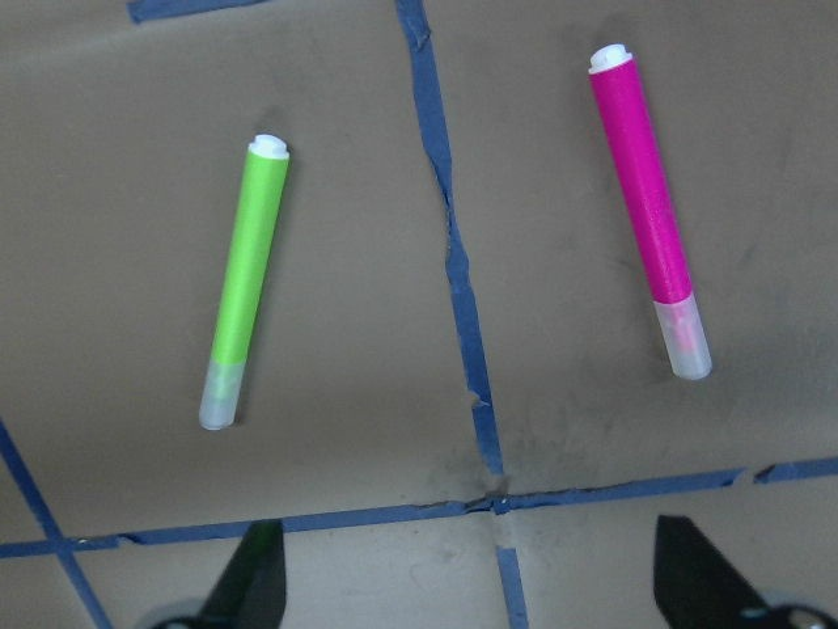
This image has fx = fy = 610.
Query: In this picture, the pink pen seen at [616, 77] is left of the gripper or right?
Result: right
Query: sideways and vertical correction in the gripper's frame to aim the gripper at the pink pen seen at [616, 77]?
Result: right by 5.5 cm and up by 13.5 cm
